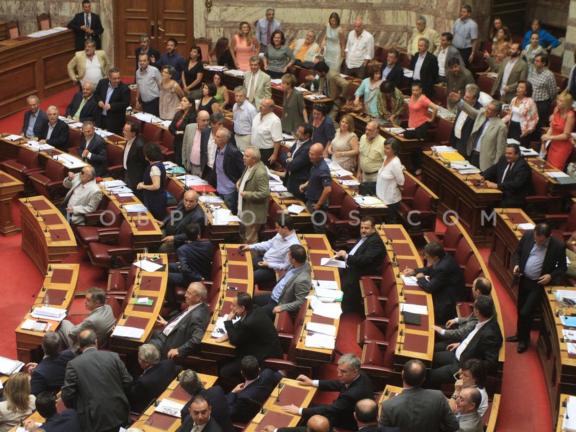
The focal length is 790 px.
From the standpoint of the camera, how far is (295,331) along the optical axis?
7829 mm

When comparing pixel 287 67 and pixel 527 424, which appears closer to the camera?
pixel 527 424

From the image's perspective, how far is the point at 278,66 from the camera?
14952 millimetres

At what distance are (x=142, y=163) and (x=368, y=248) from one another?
3.78m

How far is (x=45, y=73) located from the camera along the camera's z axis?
16.2 m

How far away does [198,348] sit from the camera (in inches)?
300

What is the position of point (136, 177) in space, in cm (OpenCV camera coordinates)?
(-212, -53, 1110)

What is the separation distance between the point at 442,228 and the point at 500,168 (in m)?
1.32

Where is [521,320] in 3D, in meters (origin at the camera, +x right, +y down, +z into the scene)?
(2.48, 1.12, 8.46)

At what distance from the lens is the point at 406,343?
7.38 metres

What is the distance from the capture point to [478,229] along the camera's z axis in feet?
34.1

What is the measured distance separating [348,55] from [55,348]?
9185 mm

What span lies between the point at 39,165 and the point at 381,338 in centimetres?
643

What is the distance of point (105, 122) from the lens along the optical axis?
13.2m

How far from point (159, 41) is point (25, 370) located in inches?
430

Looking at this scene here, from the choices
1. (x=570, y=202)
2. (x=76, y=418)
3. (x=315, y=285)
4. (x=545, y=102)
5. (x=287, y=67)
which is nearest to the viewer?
(x=76, y=418)

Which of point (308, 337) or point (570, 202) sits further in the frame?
point (570, 202)

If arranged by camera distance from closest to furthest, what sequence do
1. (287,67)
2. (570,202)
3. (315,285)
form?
(315,285) → (570,202) → (287,67)

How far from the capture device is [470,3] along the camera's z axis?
51.1 feet

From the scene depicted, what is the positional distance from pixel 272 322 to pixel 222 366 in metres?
0.63

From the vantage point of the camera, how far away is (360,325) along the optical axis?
833 centimetres

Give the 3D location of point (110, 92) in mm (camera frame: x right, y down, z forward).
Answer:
(-2927, -2042, 13065)
